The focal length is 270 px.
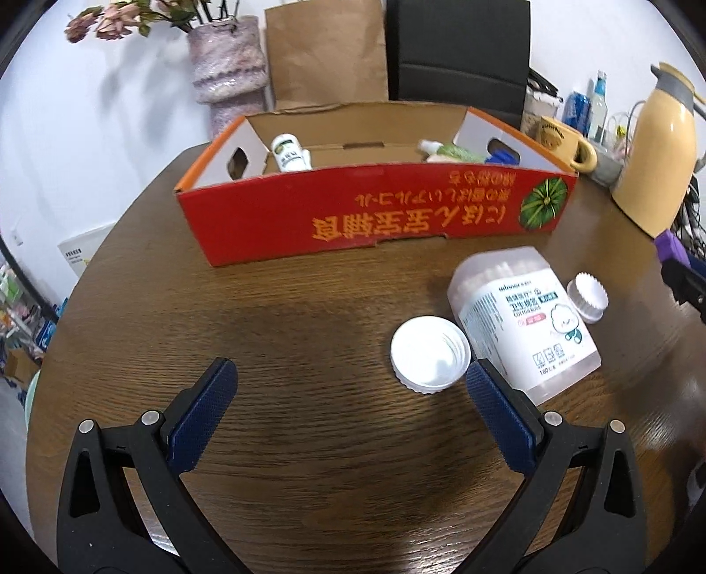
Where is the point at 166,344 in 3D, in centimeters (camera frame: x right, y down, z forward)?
(-12.4, 4.3, 14.8)

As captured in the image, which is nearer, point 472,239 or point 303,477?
point 303,477

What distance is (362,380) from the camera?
0.134 meters

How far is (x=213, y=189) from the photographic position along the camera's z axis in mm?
144

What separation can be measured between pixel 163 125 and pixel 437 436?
688 mm

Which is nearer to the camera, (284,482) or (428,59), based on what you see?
(284,482)

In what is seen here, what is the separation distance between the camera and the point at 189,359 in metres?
0.142

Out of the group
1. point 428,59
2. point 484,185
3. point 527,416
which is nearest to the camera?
point 527,416

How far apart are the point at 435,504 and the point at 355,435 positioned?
5.3 centimetres

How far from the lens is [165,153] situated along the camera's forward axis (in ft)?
1.538

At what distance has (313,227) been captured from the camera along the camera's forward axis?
18.0cm

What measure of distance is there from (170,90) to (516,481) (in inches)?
28.75

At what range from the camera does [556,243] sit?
8.17 inches

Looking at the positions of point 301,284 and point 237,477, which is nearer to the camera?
point 237,477

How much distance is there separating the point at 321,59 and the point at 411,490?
53.0 centimetres

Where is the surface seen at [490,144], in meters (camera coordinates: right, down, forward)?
(0.178, -0.173, 0.282)

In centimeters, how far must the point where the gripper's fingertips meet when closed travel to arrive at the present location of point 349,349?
1.7

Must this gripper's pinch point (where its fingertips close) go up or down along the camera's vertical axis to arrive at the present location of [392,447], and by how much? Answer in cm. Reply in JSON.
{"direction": "down", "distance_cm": 4.4}

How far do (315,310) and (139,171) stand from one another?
25.92 inches

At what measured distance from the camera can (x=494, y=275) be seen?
0.402ft

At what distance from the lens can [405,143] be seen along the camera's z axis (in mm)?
354

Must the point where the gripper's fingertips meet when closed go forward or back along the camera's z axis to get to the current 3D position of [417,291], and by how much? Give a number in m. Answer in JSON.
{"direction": "forward", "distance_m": 0.043}

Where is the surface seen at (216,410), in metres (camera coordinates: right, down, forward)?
(-0.049, 0.048, 0.083)

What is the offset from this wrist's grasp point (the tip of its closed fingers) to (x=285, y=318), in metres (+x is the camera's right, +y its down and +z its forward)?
(-0.040, -0.012, 0.032)

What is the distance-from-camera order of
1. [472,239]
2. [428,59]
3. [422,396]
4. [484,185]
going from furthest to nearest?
[428,59] > [472,239] > [484,185] > [422,396]

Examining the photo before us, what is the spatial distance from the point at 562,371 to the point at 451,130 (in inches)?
14.57

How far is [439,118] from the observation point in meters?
0.327
